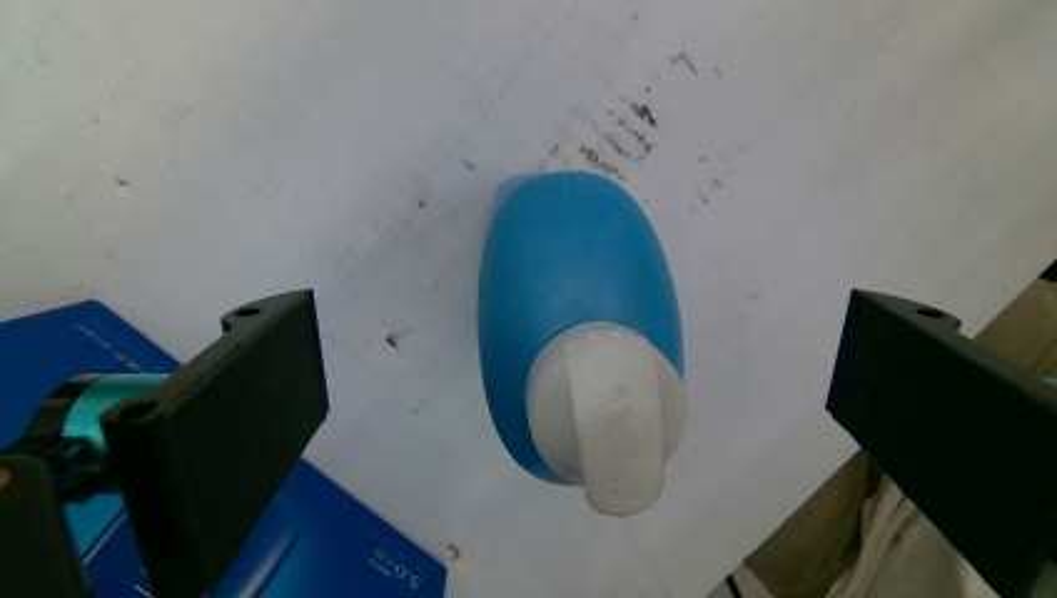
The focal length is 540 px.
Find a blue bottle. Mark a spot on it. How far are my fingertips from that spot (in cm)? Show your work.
Where the fingertips would meet: at (574, 335), depth ≈ 11.4 cm
Blue bottle: at (577, 305), depth ≈ 12.4 cm
Ahead = object depth − fingertip depth = 12.4 − 11.4 = 1.0 cm
Right of the fingertips ≈ 0.1 cm
Down from the fingertips ≈ -0.6 cm
Straight-line distance = √(ahead² + right² + down²) = √(1.0² + 0.1² + (-0.6)²) = 1.2 cm
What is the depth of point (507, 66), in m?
0.274
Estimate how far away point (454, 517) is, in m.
0.320
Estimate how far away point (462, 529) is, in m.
0.322
